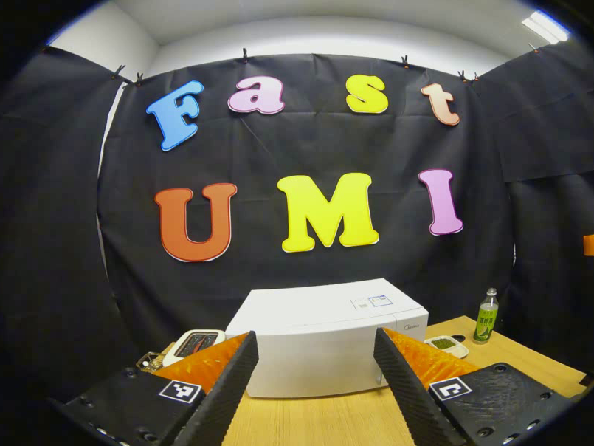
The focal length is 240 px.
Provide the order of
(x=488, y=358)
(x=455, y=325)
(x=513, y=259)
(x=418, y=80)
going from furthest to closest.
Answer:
(x=418, y=80)
(x=513, y=259)
(x=455, y=325)
(x=488, y=358)

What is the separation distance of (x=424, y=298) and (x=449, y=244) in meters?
0.269

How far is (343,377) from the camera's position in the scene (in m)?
0.381

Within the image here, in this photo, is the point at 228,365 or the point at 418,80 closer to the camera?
the point at 228,365

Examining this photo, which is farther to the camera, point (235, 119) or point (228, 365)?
point (235, 119)

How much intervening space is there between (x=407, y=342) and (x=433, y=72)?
1.472 metres

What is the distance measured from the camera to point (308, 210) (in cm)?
81.5

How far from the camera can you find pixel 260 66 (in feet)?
2.764

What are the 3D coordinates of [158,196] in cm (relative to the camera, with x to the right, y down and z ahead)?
(-51.9, -11.5, 76.8)

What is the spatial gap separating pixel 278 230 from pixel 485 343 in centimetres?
81.6

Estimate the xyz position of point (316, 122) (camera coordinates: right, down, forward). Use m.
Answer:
(0.067, -0.446, 0.841)

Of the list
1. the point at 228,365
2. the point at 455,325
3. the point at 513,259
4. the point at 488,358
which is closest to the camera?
the point at 228,365

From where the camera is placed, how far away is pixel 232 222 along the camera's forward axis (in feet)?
2.596

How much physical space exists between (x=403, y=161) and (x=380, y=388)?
2.905 ft

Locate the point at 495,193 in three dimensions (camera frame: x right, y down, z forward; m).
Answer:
(0.910, -0.173, 0.799)

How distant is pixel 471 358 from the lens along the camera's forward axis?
41.4cm

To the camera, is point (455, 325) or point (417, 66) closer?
point (455, 325)

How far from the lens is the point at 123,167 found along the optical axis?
0.758 m

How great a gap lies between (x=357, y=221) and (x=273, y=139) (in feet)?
1.516

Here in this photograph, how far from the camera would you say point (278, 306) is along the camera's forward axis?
1.646 ft

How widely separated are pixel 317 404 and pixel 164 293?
66.1 cm

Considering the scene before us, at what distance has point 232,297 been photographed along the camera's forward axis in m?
0.765

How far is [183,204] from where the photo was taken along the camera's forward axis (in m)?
0.776
